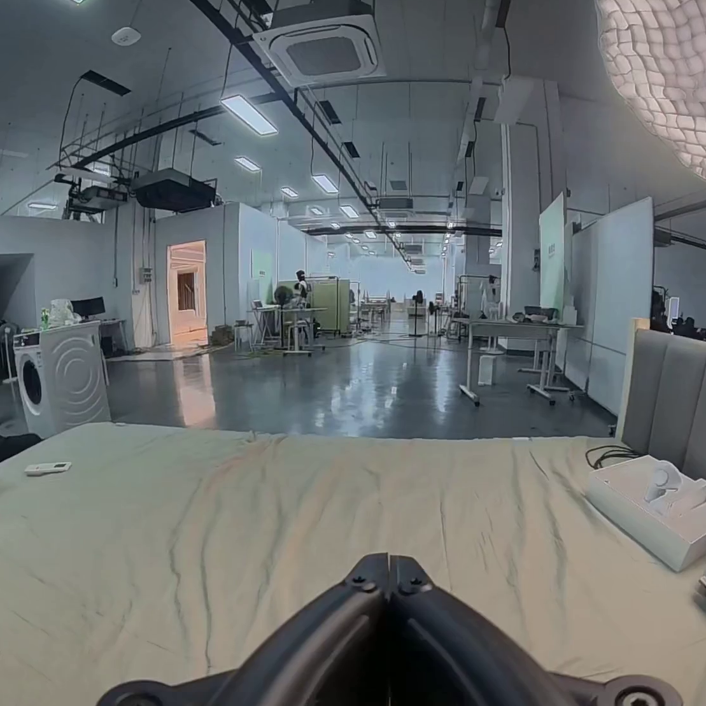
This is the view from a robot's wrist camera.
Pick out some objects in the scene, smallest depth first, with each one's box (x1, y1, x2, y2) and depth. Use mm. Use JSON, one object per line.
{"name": "white ceiling lamp", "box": [221, 94, 278, 136], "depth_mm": 3170}
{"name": "gray desk", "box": [460, 318, 581, 406], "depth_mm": 3200}

